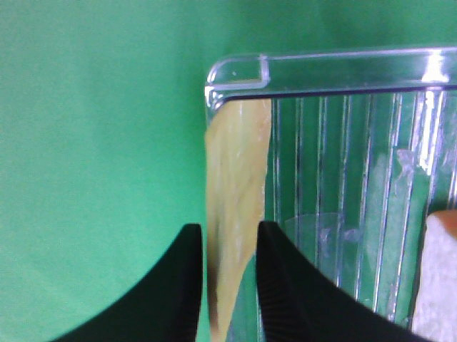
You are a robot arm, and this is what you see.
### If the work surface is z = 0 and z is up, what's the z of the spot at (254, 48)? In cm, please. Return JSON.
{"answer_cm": 0.0}

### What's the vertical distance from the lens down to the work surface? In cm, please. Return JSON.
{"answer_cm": 16.8}

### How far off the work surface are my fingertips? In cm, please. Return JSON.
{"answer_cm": 6.4}

